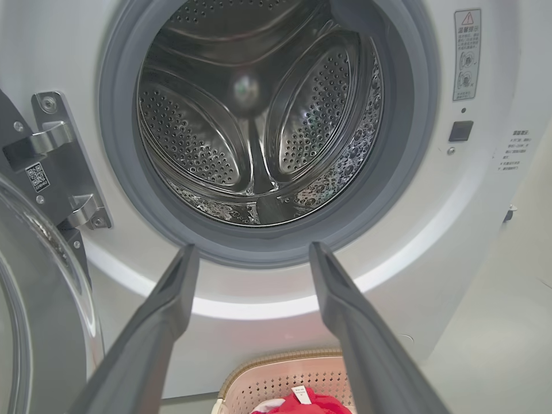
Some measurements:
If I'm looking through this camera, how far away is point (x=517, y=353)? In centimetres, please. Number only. 55.4
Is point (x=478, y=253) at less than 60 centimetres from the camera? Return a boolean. True
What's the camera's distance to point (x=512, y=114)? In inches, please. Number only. 10.5
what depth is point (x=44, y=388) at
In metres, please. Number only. 0.178
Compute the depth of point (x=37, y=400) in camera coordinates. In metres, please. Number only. 0.172
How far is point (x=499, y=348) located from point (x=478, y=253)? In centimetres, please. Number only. 34.3
